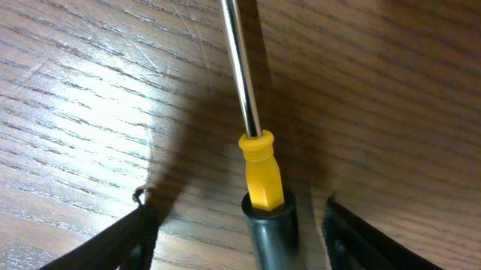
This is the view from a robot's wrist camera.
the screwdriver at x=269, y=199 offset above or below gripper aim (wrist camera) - up by 21 mm
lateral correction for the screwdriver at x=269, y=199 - right by 10 mm
